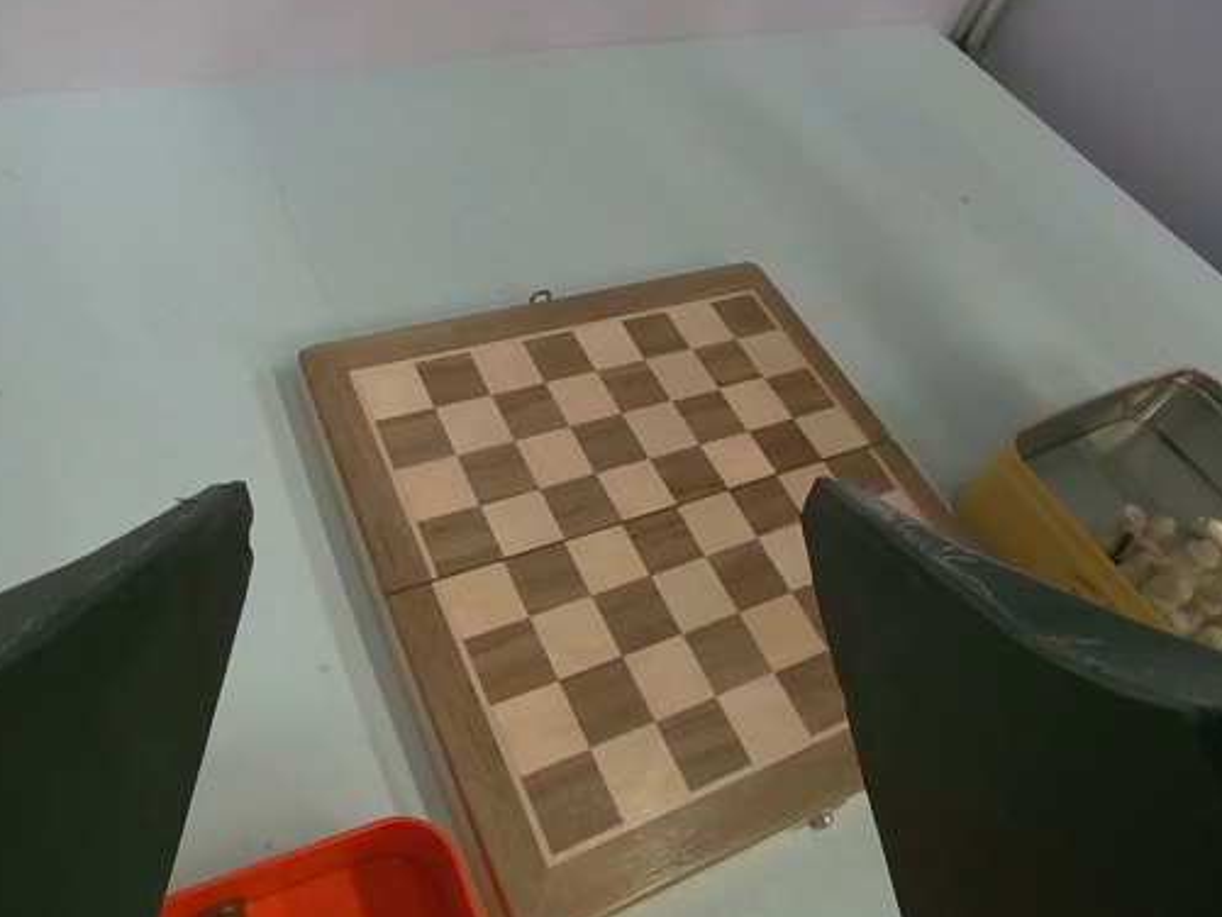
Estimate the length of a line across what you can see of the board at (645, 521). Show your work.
Actual size ≈ 28.2 cm
Edge pixels: (557, 301), (771, 831)
Size in the image = √((771 − 557)² + (831 − 301)²) = 572 px
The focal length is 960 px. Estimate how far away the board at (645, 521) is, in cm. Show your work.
Depth = focal length × actual size / size in the image = 960 × 28.2 / 572 = 47.3 cm
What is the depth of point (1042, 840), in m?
0.079
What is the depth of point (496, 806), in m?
0.355
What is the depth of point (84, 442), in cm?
44.2
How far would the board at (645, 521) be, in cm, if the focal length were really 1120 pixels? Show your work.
Depth = focal length × actual size / size in the image = 1120 × 28.2 / 572 = 55.2 cm
